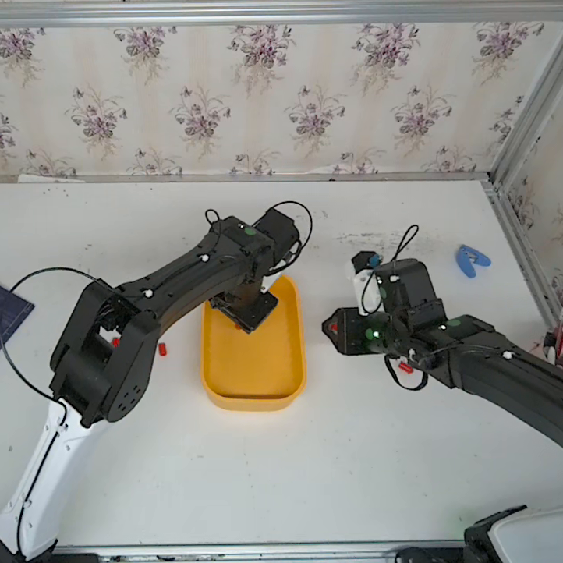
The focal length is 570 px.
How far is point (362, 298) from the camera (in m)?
0.784
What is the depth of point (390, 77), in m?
1.104
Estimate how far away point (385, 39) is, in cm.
104.2
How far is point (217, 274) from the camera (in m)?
0.670
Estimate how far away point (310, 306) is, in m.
1.035
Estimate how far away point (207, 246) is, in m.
0.699
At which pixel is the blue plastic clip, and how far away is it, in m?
(465, 254), 1.085 m
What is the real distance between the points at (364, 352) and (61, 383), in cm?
42.8
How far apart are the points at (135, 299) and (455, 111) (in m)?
0.864
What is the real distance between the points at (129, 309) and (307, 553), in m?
0.459
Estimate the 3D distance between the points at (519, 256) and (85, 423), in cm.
93.0
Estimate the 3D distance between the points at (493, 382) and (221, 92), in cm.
73.6
